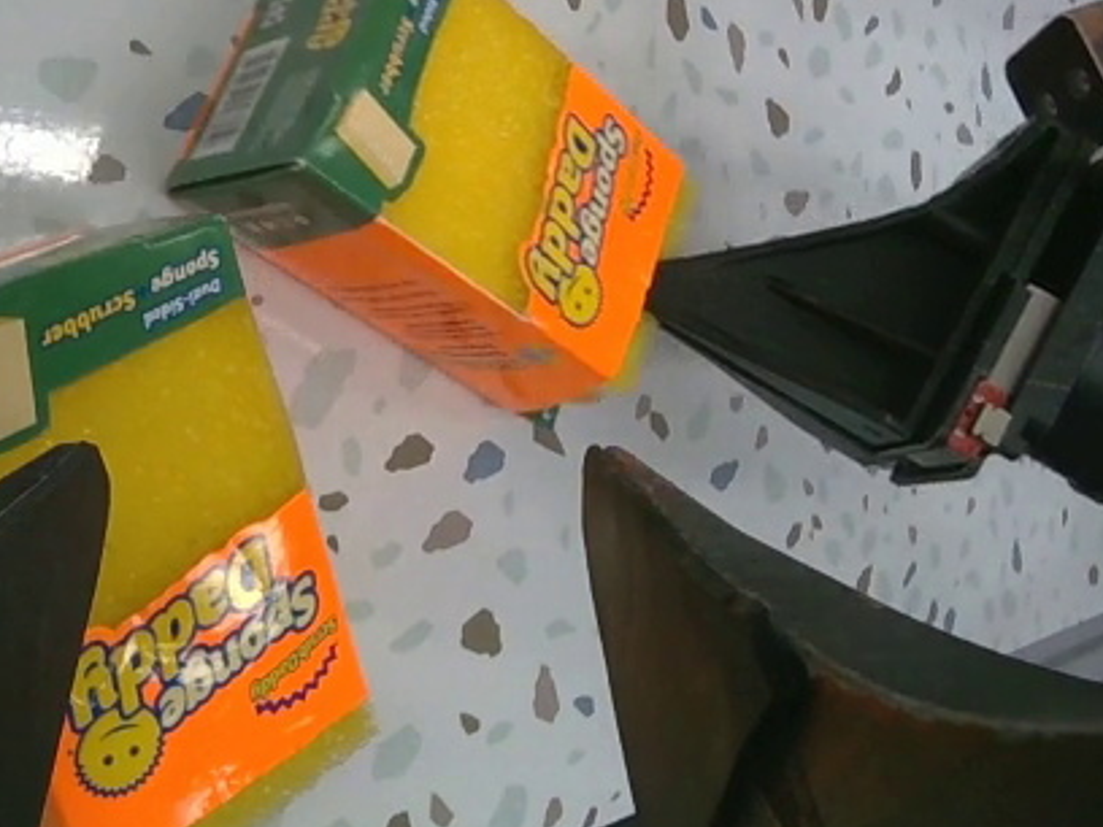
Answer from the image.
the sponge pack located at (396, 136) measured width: 3.5 inches.
